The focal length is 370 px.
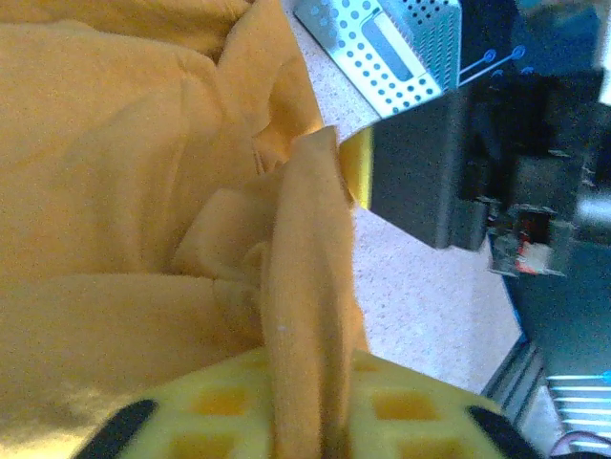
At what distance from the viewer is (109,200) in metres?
0.146

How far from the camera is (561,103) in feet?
0.329

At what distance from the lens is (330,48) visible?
417 mm

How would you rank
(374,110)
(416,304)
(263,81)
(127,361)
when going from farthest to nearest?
(374,110), (416,304), (263,81), (127,361)

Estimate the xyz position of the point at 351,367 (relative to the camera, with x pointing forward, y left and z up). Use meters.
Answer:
(0.076, -0.010, -0.029)

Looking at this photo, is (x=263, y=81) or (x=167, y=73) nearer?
(x=167, y=73)

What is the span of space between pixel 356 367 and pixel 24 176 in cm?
13.2

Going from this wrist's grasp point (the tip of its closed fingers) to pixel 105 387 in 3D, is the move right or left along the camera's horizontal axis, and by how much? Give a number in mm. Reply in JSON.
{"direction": "left", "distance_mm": 65}

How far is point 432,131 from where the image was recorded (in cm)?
13.2

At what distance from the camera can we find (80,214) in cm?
14.2

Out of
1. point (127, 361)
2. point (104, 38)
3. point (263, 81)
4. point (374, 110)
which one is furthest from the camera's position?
point (374, 110)

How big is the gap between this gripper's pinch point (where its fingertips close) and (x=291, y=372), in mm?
32

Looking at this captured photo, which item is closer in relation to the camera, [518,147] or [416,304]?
[518,147]

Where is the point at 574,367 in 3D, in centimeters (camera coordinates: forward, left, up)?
(58.6, -42.9, -22.1)

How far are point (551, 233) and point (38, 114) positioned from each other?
0.183 metres

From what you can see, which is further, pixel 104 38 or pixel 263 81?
pixel 263 81

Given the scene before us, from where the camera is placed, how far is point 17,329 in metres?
0.113

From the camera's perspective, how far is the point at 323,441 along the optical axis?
61 mm

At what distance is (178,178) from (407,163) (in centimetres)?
9.9

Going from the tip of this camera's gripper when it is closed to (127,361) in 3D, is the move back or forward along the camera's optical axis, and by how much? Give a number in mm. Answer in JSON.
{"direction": "forward", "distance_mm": 28}

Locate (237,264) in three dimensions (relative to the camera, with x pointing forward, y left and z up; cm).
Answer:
(14.9, 2.7, -1.4)

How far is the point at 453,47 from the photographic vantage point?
521 mm

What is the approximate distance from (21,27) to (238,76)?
92mm

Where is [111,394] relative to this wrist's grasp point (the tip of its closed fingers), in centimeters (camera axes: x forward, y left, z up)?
(2.5, 6.4, -1.9)

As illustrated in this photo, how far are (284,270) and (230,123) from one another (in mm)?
135

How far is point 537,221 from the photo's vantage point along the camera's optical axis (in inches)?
4.67

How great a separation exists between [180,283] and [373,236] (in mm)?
283
